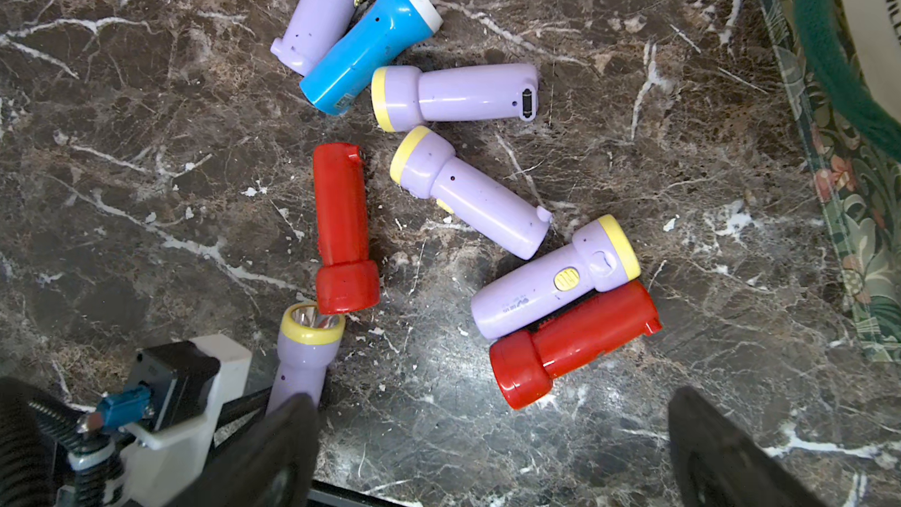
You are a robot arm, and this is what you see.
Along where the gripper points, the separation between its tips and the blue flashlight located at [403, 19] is 23 cm.
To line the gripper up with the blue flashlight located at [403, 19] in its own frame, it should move 7 cm to the left and 8 cm up.
